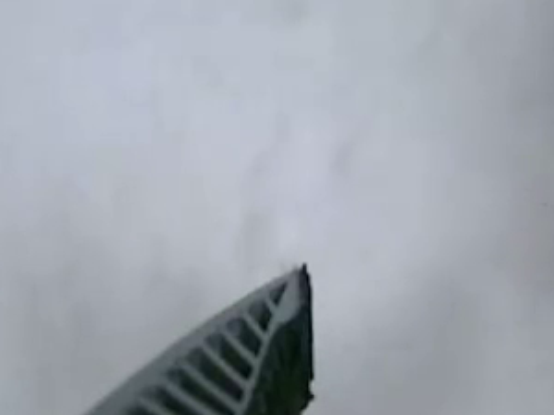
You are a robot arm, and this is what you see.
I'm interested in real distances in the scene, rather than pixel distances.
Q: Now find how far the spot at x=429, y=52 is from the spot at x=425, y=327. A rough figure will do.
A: around 6 cm
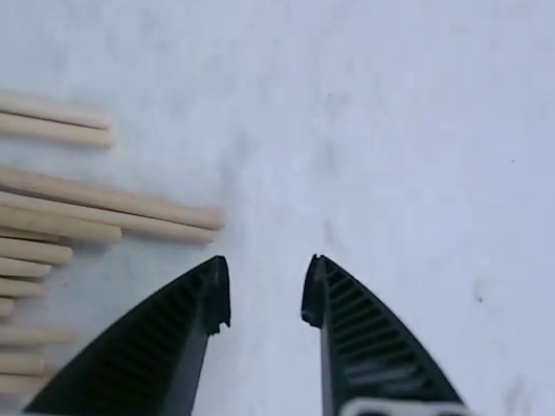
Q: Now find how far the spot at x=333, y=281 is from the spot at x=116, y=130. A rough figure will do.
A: around 9 cm
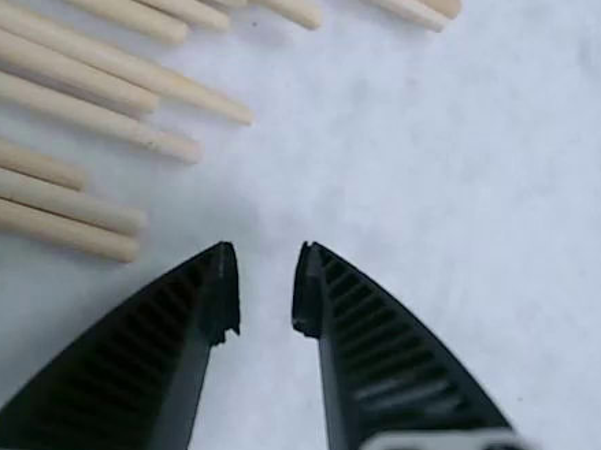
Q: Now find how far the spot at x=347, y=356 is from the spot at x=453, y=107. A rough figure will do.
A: around 9 cm
